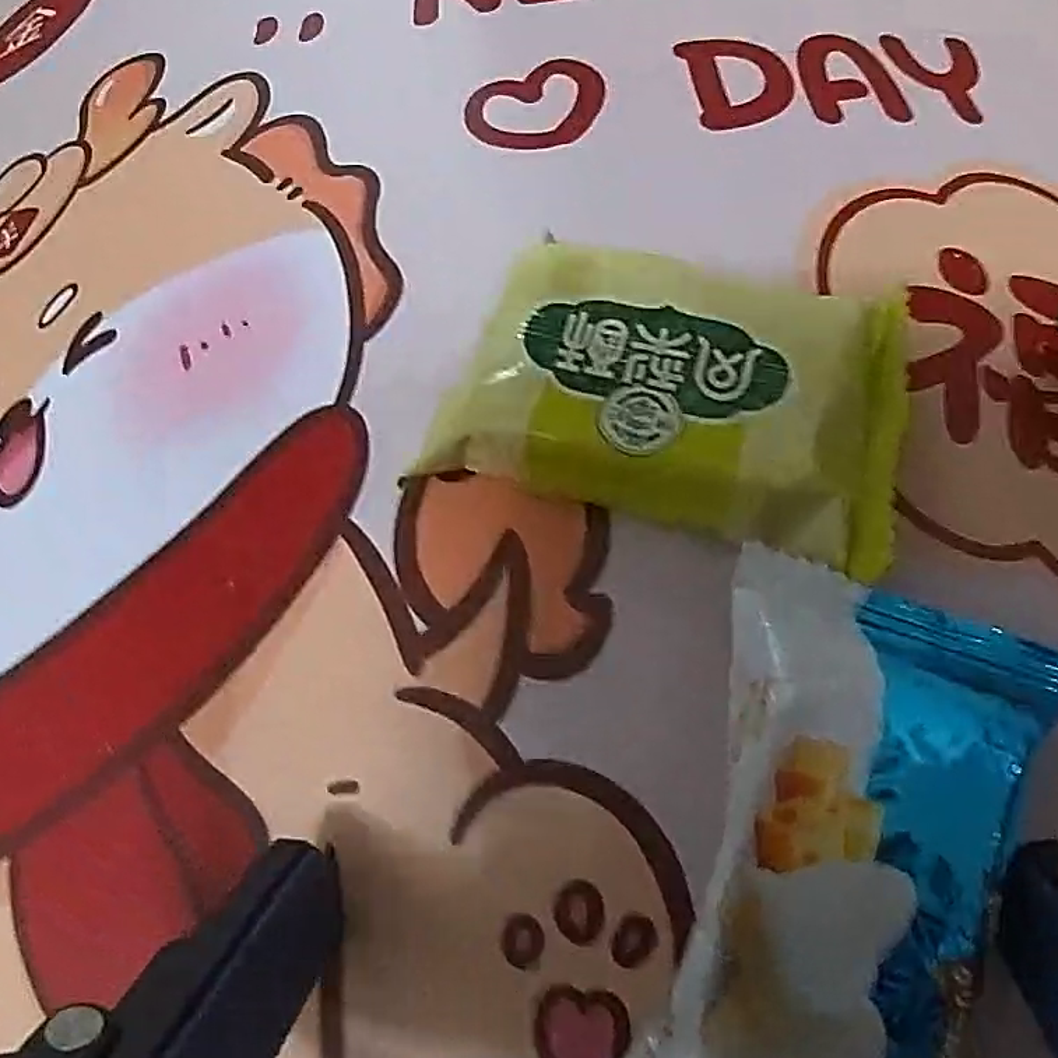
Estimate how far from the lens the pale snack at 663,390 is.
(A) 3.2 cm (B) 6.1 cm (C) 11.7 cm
C
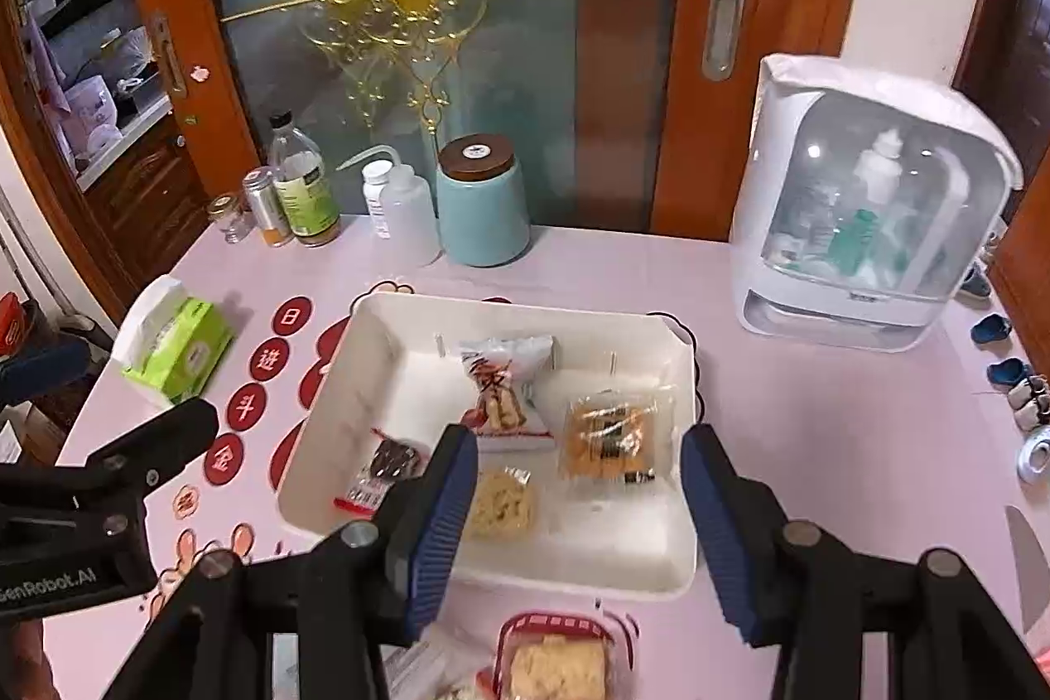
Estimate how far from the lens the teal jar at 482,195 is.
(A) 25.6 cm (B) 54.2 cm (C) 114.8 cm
B
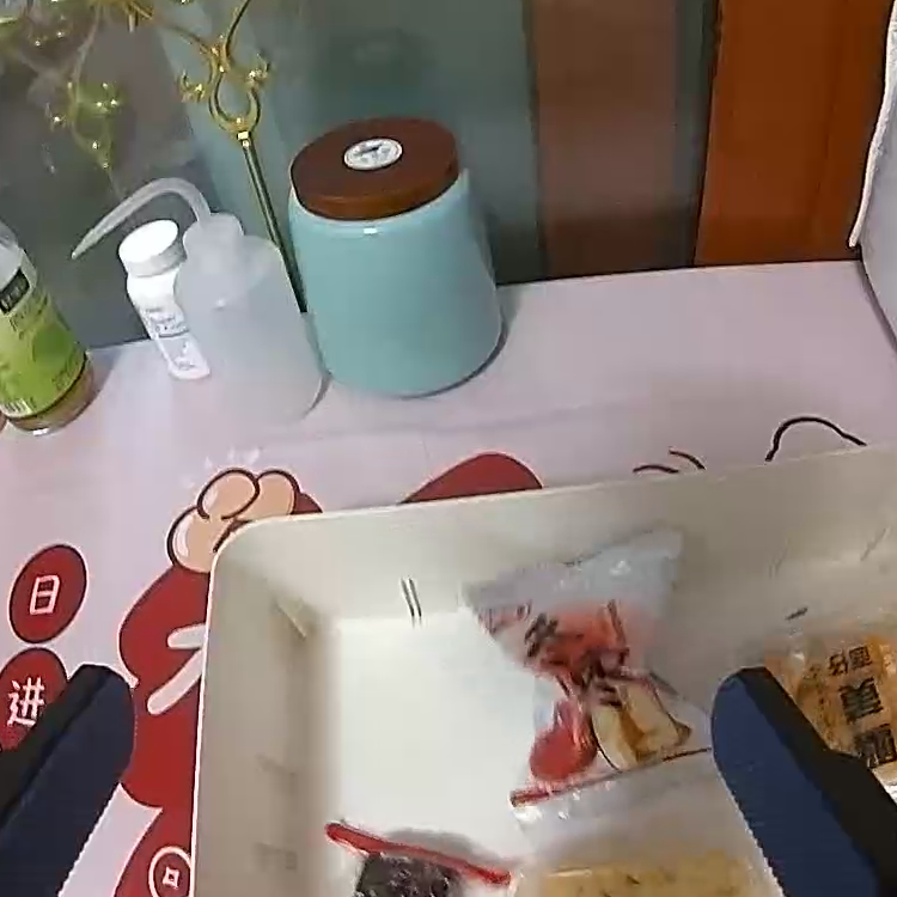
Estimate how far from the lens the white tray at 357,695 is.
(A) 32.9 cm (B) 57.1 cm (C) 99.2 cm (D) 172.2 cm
A
